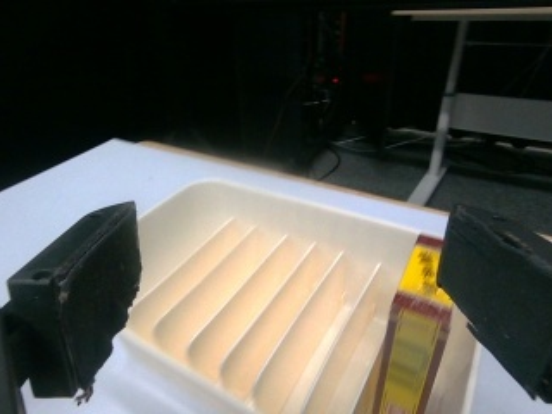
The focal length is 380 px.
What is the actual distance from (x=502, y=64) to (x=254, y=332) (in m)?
1.801

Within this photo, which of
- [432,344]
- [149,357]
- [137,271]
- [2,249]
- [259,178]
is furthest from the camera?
[259,178]

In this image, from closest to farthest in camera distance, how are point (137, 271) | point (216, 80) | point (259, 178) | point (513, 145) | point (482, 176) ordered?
point (137, 271), point (259, 178), point (216, 80), point (482, 176), point (513, 145)

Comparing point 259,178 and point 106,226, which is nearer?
point 106,226

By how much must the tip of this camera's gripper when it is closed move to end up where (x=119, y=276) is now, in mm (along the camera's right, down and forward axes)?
(-35, 7, -33)

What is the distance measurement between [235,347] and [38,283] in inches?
6.87

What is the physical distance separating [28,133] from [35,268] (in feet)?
4.212

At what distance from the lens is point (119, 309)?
0.262 feet

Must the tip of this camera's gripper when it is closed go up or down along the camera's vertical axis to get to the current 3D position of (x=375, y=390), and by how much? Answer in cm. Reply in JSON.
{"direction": "down", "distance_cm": 8.6}

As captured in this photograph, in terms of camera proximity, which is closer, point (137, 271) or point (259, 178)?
point (137, 271)

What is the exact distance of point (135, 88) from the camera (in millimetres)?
1418

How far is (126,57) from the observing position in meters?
1.343

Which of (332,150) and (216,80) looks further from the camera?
(332,150)

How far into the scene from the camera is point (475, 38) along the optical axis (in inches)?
62.92

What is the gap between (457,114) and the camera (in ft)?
5.293

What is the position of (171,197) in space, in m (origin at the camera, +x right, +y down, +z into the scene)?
(-0.086, -0.008, 0.304)

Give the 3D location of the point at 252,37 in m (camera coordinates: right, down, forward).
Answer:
(-0.093, -0.672, 1.475)

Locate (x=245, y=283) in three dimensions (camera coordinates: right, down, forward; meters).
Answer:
(-0.021, 0.054, 0.260)

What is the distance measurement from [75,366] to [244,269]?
0.768 feet

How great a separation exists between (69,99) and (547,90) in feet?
5.988

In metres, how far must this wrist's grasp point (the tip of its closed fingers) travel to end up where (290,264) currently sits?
0.192

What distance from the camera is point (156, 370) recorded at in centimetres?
25.5

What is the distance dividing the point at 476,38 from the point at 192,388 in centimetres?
181.3

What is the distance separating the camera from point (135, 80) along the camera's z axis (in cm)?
140.7

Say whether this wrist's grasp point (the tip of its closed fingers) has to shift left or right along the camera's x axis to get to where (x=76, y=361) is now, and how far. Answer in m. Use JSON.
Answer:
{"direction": "left", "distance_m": 0.037}

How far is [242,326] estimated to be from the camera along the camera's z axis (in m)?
0.253

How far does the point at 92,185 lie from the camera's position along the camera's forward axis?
522 mm
